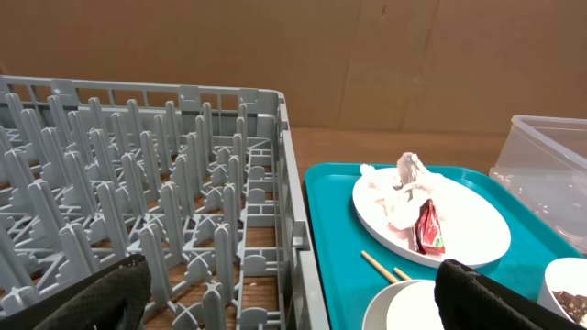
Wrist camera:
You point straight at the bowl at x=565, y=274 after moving 25.6 cm right and 14.3 cm down.
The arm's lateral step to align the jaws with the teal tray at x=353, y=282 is 5.9 cm right.
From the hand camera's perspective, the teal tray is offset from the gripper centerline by 16.0 cm down.
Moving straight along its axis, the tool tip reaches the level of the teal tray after 14.2 cm.
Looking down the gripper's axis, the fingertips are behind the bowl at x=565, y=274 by 13.5 cm.
